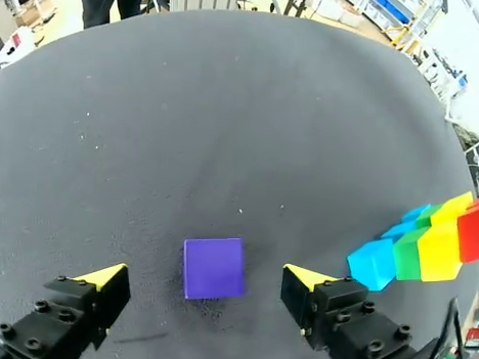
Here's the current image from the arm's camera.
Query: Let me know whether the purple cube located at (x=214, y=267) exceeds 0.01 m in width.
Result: Yes.
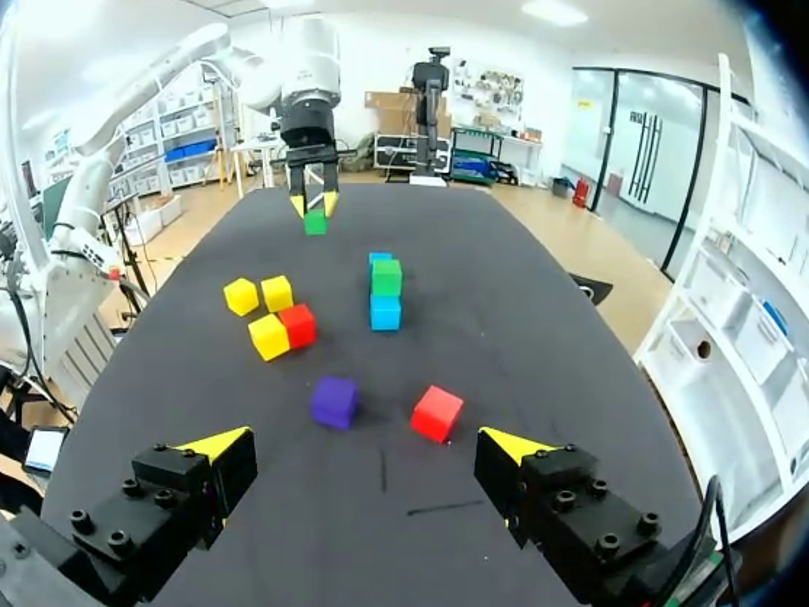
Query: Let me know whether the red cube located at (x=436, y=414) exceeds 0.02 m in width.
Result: Yes.
